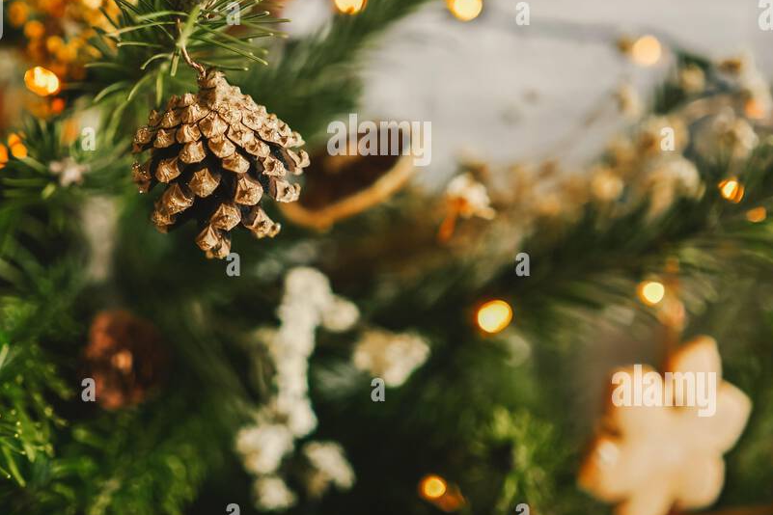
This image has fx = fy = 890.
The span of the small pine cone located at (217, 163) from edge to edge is 4.2 cm.
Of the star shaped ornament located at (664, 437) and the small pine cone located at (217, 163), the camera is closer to the small pine cone.
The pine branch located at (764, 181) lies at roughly 29.6 cm from the camera.
